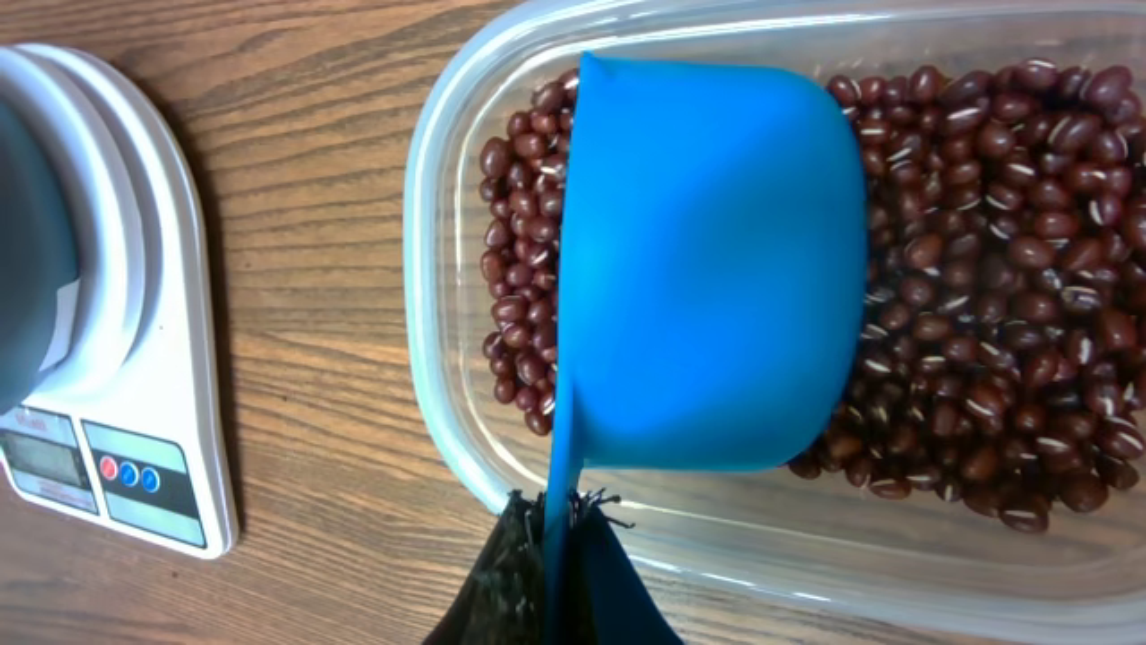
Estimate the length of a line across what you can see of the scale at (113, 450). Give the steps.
Actual size ≈ 21.9 cm
Edge pixels: (68, 50), (124, 533)
Size in pixels = √((124 - 68)² + (533 - 50)²) = 486 px
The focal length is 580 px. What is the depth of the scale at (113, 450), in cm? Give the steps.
Distance = focal length · actual size / size in pixels = 580 · 21.9 / 486 = 26.1 cm
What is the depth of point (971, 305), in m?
0.121
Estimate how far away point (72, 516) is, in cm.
32.2
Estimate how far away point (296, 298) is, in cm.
23.9
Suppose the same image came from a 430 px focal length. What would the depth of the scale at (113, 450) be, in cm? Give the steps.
Distance = focal length · actual size / size in pixels = 430 · 21.9 / 486 = 19.4 cm
